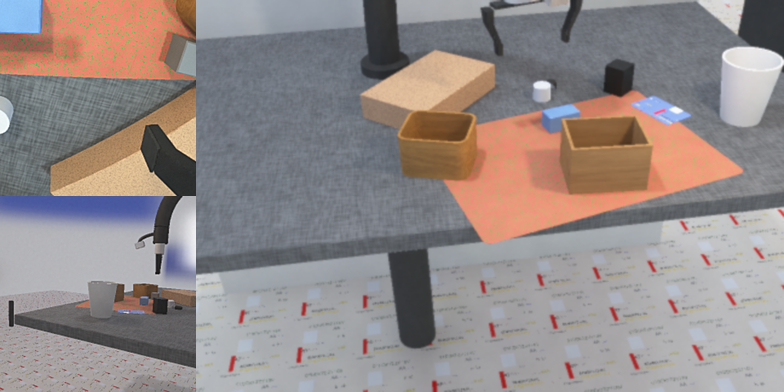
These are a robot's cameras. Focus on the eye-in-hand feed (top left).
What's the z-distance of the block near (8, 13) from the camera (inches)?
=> about 6.8 inches
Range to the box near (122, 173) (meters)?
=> about 0.244 meters
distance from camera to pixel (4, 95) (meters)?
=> about 0.234 meters
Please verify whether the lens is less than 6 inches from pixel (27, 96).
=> no
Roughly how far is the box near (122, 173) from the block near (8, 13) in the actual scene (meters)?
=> about 0.181 meters
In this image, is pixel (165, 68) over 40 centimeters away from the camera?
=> no
